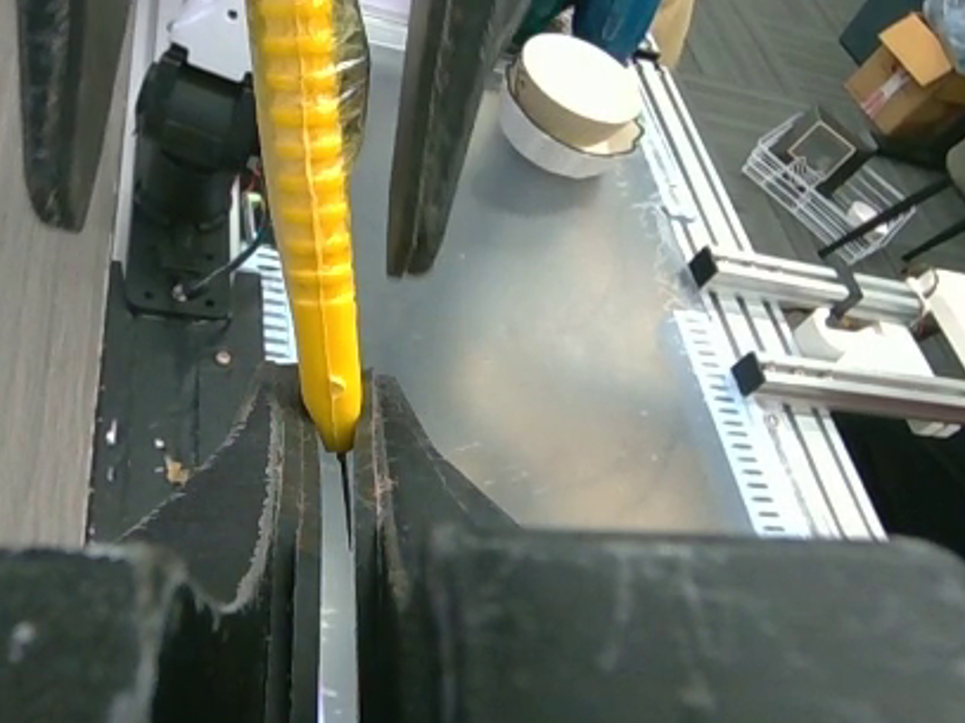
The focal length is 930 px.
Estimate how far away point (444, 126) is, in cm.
11.6
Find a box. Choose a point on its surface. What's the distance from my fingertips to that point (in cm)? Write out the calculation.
Where the fingertips would meet: pixel (332, 380), depth ≈ 14.9 cm
Box: pixel (906, 88), depth ≈ 322.1 cm
Forward = object depth − fingertip depth = 322.1 − 14.9 = 307.2 cm
Right of the fingertips ≈ 193.7 cm
Down from the fingertips ≈ -63.7 cm
Straight-line distance = √(forward² + right² + down²) = √(307.2² + 193.7² + (-63.7)²) = 368.7 cm
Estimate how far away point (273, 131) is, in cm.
10.4
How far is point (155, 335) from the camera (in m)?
0.602
